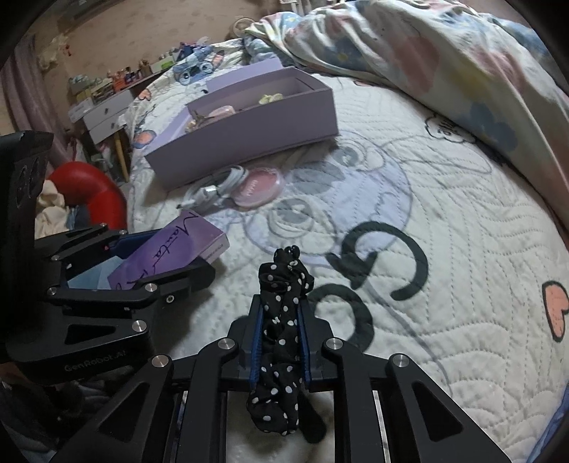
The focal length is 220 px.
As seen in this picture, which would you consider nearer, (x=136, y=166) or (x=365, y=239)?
(x=365, y=239)

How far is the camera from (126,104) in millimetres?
1000

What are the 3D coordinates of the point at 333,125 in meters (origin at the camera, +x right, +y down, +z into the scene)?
(0.057, -0.127, 0.209)

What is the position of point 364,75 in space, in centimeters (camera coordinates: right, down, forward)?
(18.5, -36.8, 35.2)

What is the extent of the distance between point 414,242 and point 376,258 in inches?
1.45

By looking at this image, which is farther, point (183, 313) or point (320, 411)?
point (183, 313)

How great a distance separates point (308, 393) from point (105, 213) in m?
0.841

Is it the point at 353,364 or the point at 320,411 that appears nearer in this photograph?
the point at 353,364

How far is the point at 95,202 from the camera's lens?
61.7 centimetres

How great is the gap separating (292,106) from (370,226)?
139 mm

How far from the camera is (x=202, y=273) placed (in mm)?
131

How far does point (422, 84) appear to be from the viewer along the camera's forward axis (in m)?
0.235

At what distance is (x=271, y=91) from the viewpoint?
342 millimetres

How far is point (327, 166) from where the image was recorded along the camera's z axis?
21.1 cm

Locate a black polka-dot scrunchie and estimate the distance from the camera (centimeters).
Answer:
[281, 321], 9.7 centimeters

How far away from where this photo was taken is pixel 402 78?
0.267m

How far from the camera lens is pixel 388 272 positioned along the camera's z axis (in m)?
0.134

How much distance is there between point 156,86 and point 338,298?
900 millimetres

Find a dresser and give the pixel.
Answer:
(103,110)
